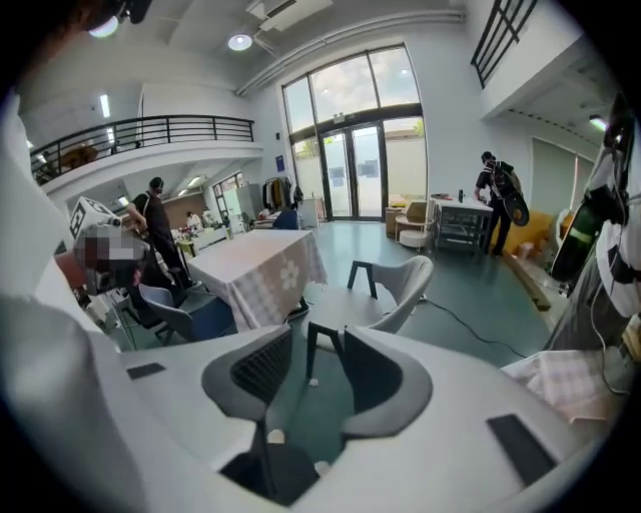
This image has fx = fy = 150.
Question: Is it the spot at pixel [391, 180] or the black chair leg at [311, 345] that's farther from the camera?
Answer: spot at pixel [391, 180]

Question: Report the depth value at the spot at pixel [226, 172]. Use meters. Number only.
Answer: 5.30

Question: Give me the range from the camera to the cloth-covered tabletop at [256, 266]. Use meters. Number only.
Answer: 0.70

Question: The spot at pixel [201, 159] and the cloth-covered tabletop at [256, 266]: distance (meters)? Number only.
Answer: 3.98

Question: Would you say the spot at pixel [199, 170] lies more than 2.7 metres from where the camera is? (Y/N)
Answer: Y.

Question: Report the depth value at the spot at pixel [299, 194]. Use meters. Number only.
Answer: 4.02

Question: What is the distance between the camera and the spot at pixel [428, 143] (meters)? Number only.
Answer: 2.19

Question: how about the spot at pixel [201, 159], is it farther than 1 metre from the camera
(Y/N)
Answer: Y.

